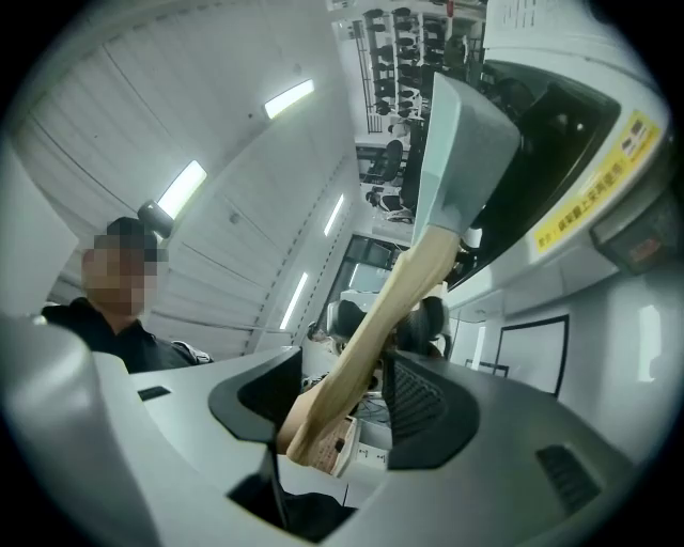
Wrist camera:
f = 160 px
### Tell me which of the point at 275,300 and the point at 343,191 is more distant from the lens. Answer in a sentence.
Of the point at 275,300 and the point at 343,191, the one sitting further away is the point at 343,191.

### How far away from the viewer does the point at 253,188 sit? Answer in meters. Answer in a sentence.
Measured from the camera, the point at 253,188 is 1.94 m away.

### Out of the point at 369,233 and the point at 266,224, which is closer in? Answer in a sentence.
In the comparison between the point at 369,233 and the point at 266,224, the closer to the camera is the point at 266,224.

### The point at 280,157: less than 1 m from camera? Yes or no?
No.

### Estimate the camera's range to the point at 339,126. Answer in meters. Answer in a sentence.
Looking through the camera, the point at 339,126 is about 3.25 m away.

